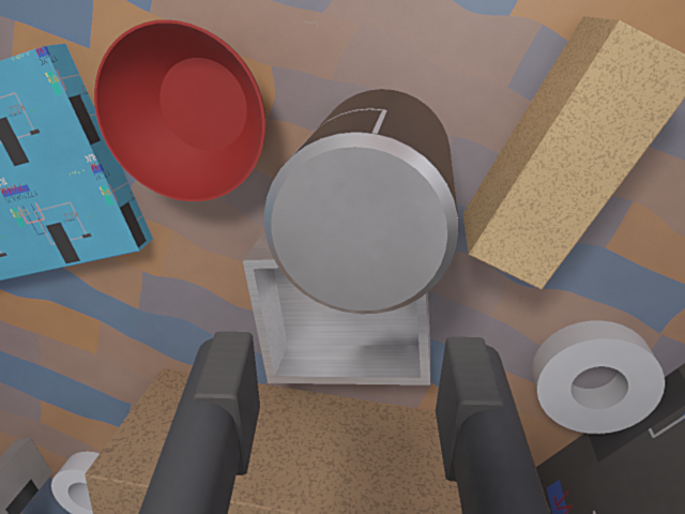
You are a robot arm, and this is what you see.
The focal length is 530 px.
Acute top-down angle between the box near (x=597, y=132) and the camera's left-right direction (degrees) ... 66
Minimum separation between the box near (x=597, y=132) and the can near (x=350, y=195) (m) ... 0.018
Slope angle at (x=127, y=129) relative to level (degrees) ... 61
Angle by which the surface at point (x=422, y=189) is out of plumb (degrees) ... 90
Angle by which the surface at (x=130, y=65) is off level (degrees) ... 60
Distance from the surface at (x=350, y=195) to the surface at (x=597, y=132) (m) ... 0.111
